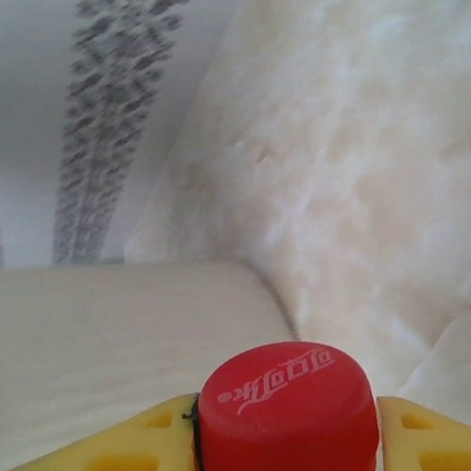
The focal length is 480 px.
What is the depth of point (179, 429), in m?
0.078
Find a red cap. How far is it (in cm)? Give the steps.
Location: (286, 412)
Edge pixels: (201, 446), (377, 424)
Apparent span = √((377 - 201)² + (446 - 424)²) = 177 px
Physical span ≈ 2.9 cm
Depth = focal length × physical span / apparent span = 480 × 2.9 / 177 = 7.9 cm
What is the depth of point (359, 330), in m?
0.250
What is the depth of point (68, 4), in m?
0.312
